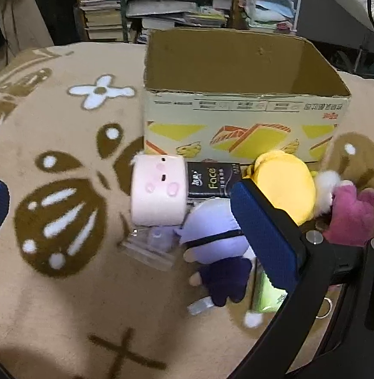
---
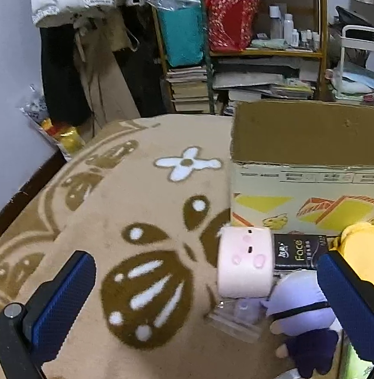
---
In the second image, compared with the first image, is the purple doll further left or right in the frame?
right

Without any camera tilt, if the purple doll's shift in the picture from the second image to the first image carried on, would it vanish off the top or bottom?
top

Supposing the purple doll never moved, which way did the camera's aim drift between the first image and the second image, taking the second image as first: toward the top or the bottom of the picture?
the bottom

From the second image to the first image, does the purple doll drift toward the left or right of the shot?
left

